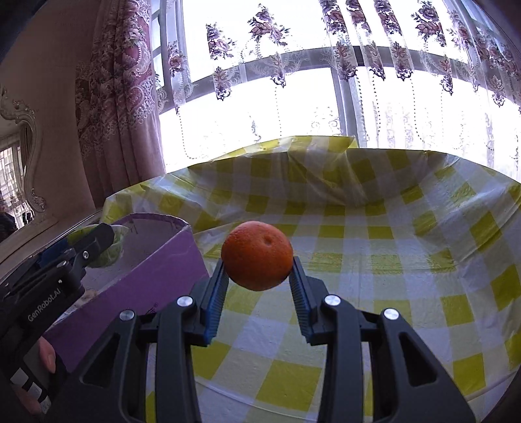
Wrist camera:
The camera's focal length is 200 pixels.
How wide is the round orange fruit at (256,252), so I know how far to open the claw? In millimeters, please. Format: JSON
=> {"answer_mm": 39}
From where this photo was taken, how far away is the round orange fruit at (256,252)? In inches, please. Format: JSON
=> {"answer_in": 4.0}
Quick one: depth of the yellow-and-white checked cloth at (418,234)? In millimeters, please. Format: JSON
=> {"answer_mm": 329}
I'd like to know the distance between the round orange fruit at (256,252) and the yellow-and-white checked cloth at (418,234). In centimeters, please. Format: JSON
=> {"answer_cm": 41.2}
